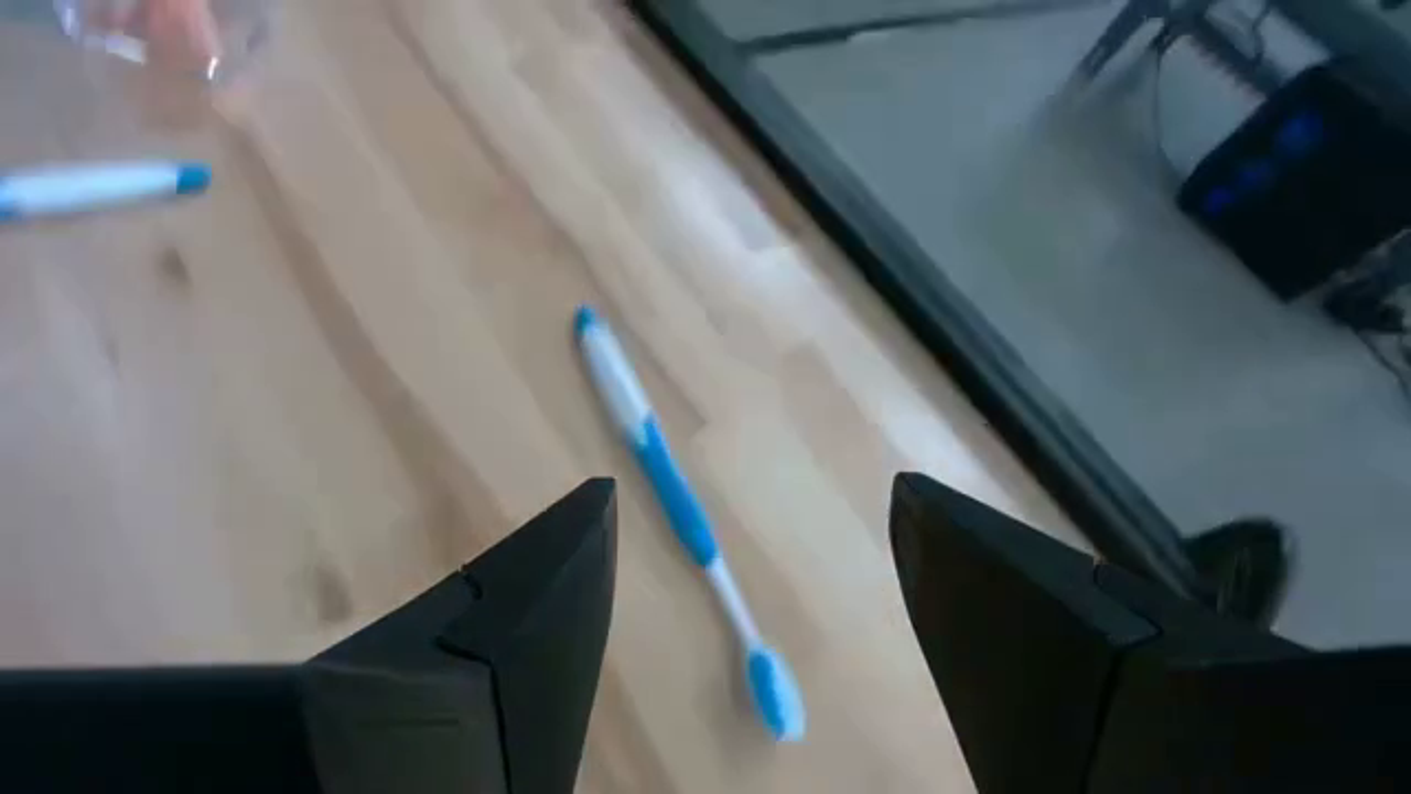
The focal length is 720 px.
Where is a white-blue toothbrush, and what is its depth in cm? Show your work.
Location: (609, 367)
Endpoints: (582, 307), (799, 741)
Size in the image = √((799 - 582)² + (741 - 307)²) = 485 px
Real size ≈ 18.4 cm
Distance = focal length · real size / size in the image = 720 · 18.4 / 485 = 27.3 cm
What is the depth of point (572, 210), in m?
0.339
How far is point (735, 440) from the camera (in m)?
0.299
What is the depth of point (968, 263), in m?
1.817
